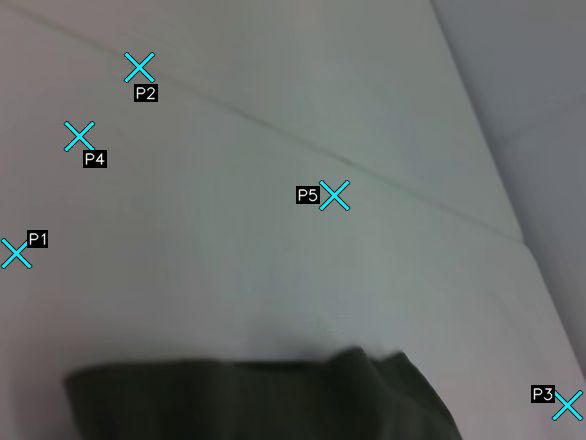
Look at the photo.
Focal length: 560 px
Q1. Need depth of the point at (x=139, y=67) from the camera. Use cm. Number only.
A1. 34.7

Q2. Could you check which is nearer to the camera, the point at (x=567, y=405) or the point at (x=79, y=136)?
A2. point at (x=79, y=136)

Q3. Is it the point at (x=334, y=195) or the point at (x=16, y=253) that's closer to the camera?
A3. point at (x=16, y=253)

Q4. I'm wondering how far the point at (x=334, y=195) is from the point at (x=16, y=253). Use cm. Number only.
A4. 27.6

